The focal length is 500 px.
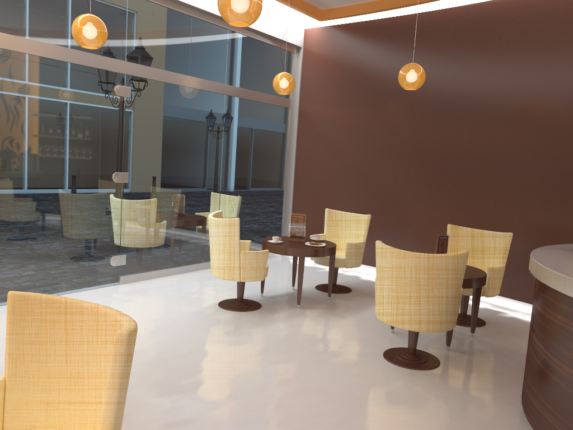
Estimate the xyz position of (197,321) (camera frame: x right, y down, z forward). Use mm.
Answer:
(-878, 1043, 4883)

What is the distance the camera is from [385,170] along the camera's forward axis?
24.3 feet

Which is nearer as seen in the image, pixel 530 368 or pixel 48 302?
pixel 48 302

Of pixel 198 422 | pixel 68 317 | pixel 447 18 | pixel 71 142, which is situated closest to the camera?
pixel 68 317

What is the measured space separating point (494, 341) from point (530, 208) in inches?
75.8

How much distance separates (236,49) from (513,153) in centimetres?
400

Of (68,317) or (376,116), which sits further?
(376,116)

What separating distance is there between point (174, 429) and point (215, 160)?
461 cm

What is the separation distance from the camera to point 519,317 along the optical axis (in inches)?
226

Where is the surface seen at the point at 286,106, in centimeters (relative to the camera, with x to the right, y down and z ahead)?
(0, -179, 818)

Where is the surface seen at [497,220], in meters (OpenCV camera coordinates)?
(2.67, 0.07, 6.28)

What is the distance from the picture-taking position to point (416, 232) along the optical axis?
7.11 meters

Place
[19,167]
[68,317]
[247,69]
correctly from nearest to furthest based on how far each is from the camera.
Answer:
[68,317] → [19,167] → [247,69]

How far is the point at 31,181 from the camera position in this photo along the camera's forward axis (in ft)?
16.6

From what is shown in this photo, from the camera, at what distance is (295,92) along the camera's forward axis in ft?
27.3

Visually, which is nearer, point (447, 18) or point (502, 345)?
point (502, 345)

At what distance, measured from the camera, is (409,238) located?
7.18m

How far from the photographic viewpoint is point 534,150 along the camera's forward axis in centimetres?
590

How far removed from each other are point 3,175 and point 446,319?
4294mm

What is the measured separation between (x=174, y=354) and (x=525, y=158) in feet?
15.2

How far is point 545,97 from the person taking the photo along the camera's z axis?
228 inches

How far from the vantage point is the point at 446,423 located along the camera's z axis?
3.21m

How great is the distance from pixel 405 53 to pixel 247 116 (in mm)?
2469
